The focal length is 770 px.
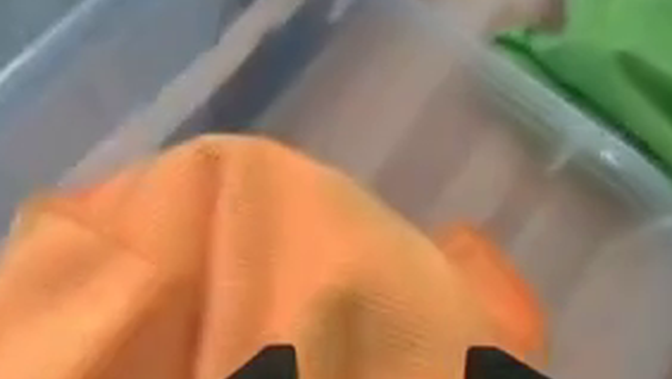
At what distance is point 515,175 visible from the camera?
0.406 metres

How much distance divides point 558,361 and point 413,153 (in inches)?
4.89

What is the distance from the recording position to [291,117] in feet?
1.275

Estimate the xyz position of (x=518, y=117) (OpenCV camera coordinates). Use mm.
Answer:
(98, -38, 423)

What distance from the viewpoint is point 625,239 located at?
40.5cm

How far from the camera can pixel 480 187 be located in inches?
15.66

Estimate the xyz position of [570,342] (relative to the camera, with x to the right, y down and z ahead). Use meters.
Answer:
(0.113, 0.074, 0.371)

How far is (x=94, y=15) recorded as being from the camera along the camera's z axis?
21.6cm

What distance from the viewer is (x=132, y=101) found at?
0.266m

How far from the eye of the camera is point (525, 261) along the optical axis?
385mm

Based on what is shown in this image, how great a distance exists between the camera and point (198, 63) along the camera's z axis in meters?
0.271

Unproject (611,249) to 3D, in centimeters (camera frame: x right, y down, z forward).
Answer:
(14.2, 3.1, 40.0)

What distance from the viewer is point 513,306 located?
254 millimetres

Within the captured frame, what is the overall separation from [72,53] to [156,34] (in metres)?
0.041

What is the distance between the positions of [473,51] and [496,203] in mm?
91

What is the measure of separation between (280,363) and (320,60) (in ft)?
1.070
